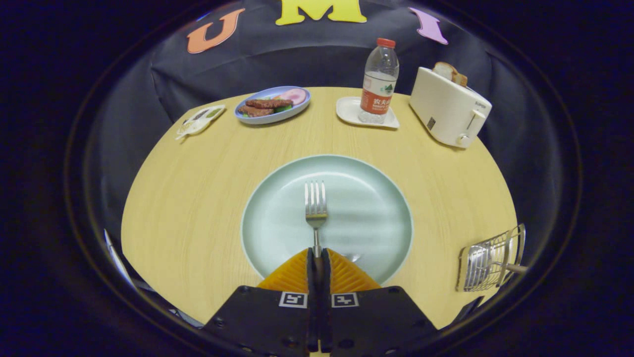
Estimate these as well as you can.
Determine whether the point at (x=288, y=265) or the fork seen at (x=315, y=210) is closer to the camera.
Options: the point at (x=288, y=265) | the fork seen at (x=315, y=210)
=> the point at (x=288, y=265)
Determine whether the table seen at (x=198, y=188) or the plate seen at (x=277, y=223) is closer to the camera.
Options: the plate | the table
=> the plate
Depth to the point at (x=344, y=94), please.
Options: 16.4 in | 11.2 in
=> 16.4 in
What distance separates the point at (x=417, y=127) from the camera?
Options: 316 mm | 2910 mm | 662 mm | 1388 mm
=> 316 mm
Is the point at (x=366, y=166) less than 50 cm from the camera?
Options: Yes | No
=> Yes
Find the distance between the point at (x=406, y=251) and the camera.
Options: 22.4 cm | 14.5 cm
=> 14.5 cm
